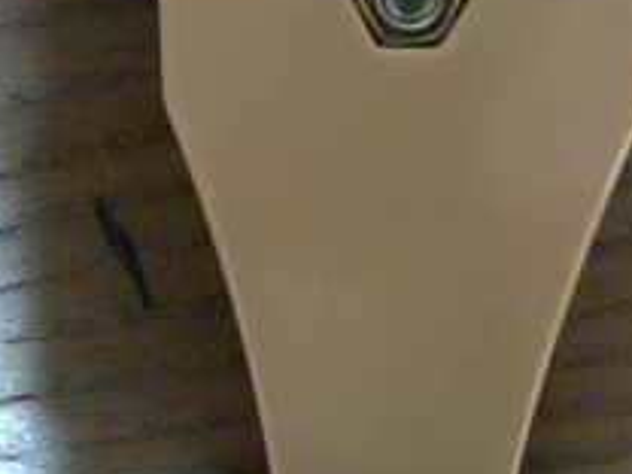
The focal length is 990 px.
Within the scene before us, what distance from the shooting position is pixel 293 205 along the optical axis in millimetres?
71

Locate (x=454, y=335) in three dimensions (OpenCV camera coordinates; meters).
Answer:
(0.010, 0.007, 0.074)

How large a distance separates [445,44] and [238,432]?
0.044 metres

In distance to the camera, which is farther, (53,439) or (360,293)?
(53,439)

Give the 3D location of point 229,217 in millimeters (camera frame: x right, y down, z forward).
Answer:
(-6, -1, 71)

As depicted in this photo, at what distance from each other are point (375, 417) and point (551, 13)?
0.033 m

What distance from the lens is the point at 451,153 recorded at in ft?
0.227

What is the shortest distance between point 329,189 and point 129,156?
0.023m

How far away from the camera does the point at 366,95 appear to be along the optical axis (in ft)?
0.223

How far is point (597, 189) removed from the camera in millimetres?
70

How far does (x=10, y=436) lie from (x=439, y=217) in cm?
4.9

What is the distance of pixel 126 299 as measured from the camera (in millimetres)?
90

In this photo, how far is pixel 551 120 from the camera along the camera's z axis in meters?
0.068

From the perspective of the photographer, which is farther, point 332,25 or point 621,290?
point 621,290

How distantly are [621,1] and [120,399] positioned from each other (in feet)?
0.185

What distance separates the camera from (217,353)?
0.091 meters

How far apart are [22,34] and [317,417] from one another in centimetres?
4.0

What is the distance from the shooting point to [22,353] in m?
0.091

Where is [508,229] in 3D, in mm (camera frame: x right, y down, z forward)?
(14, -1, 71)

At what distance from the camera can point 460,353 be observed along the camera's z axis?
0.075 metres
